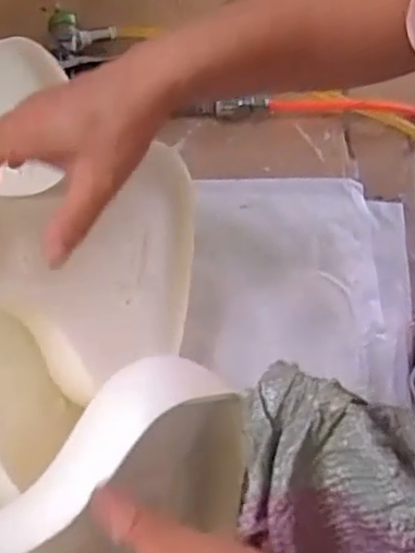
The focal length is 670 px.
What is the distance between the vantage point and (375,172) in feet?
2.18

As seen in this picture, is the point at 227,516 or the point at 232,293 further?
the point at 232,293

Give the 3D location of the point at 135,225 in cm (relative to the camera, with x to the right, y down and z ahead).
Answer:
(-5.5, -3.9, 50.6)

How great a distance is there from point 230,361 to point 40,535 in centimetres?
25.4

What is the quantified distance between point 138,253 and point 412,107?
34.8 centimetres

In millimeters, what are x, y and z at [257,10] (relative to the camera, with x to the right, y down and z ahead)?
(30, -159, 389)

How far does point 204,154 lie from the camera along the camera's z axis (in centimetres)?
62.8

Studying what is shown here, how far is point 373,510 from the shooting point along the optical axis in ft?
1.28

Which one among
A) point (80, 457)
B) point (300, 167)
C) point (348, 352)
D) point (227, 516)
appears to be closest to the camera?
point (80, 457)

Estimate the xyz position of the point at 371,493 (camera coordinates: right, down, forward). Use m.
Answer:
(0.088, 0.117, 0.391)

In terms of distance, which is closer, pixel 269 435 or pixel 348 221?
pixel 269 435

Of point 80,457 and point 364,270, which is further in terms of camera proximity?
point 364,270

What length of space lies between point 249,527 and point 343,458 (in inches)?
2.60

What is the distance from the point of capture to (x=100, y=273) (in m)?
0.47

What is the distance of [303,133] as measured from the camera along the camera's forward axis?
65.1 centimetres

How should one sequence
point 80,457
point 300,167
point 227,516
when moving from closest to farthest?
point 80,457
point 227,516
point 300,167

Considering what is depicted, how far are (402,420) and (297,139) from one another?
318 mm

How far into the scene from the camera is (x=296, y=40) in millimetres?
392

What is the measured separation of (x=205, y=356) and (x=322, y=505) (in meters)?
0.19

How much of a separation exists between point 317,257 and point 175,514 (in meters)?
0.26

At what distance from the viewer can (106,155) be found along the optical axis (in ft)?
1.17

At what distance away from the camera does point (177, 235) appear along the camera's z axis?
56.6 cm

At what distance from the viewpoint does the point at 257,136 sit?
2.109 ft
